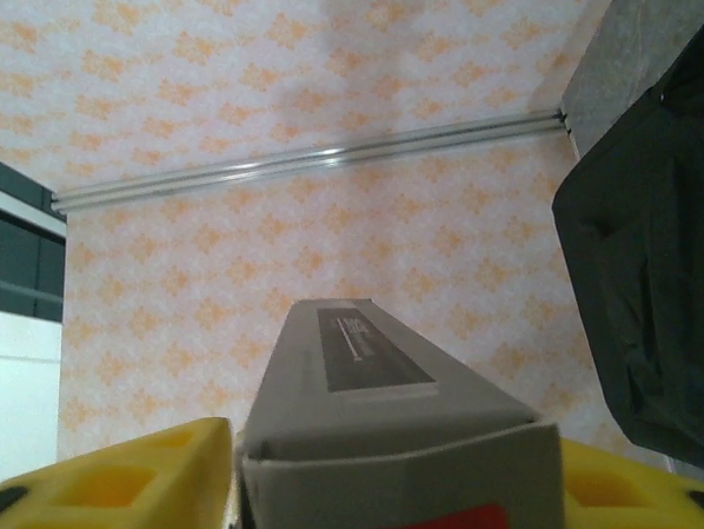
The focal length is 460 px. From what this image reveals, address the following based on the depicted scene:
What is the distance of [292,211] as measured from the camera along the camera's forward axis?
0.84 metres

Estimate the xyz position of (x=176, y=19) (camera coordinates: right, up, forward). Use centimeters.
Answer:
(-20.8, 29.0, 54.1)

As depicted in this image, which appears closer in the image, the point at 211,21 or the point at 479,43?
the point at 211,21

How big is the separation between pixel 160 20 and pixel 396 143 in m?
0.43

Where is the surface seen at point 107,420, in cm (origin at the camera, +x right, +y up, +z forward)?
(-42.0, -26.7, 78.4)

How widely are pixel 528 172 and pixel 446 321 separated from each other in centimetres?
30.5

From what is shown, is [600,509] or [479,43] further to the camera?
[479,43]

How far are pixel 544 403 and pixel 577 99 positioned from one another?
47.3 cm

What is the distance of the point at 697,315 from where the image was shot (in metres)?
0.37

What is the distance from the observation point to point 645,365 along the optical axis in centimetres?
43.8

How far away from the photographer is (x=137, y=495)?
0.235ft

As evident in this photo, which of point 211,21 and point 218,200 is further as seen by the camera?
point 218,200

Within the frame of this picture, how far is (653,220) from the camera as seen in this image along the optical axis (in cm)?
39.1

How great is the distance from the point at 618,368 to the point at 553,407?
0.804 feet

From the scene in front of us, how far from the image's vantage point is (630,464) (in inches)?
2.80

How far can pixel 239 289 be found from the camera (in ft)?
2.68

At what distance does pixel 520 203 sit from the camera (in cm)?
80.2

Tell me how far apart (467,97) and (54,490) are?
0.79 m

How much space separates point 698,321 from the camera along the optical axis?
37.0 centimetres

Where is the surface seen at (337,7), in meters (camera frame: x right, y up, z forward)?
(-0.018, 0.309, 0.552)

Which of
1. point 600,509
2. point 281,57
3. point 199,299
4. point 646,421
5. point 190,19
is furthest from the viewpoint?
point 199,299

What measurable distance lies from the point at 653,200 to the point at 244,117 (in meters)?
0.58

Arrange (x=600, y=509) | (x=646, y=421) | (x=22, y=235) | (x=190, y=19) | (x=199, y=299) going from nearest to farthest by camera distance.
(x=600, y=509), (x=646, y=421), (x=190, y=19), (x=199, y=299), (x=22, y=235)
